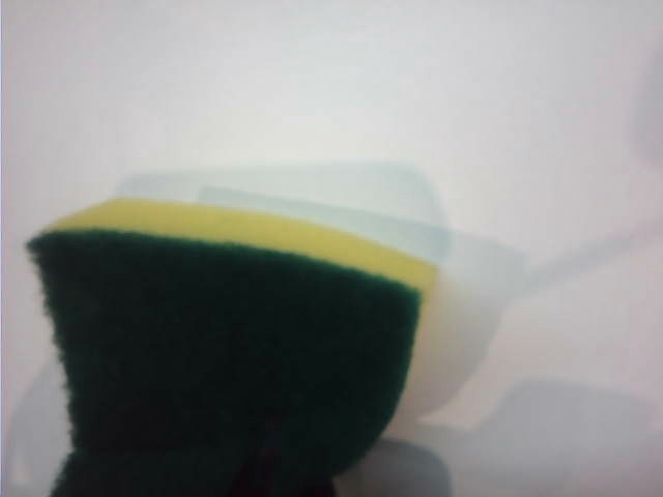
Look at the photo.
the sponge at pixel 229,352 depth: 0.091 meters
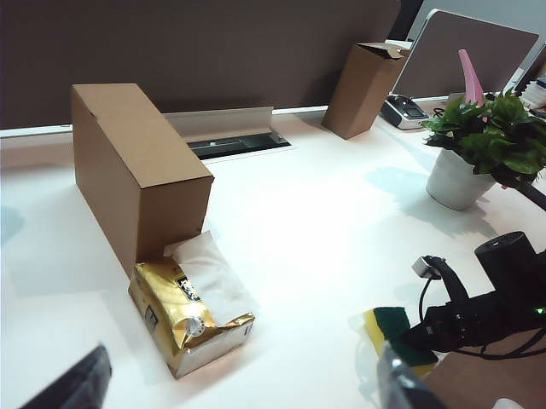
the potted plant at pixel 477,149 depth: 0.847 meters
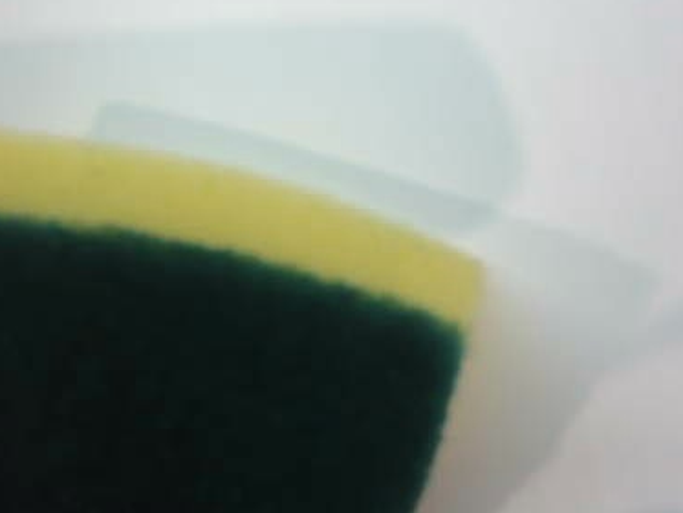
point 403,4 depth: 0.098 meters
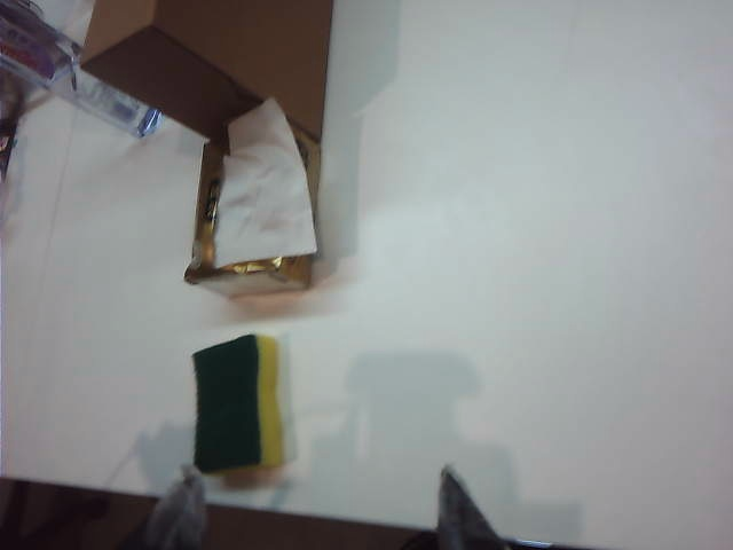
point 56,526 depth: 1.712 meters
